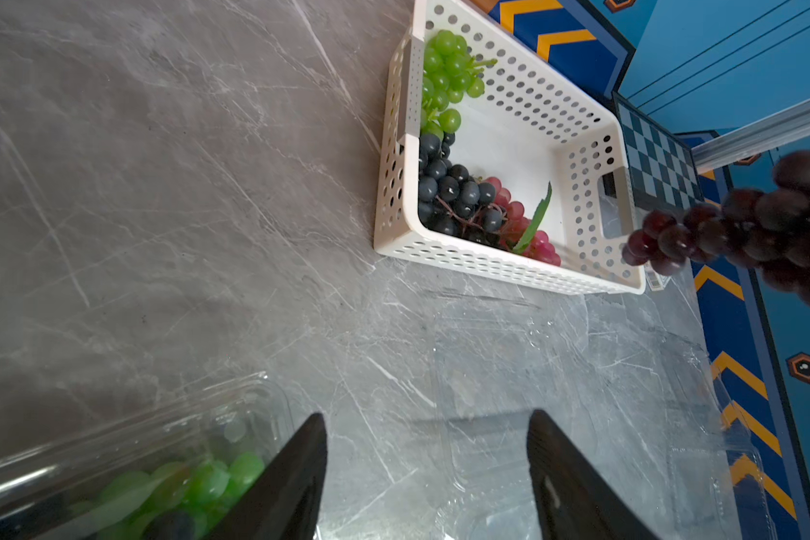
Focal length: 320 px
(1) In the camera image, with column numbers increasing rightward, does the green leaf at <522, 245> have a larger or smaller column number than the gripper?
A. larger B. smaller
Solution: A. larger
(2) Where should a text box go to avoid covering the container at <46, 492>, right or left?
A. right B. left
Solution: A. right
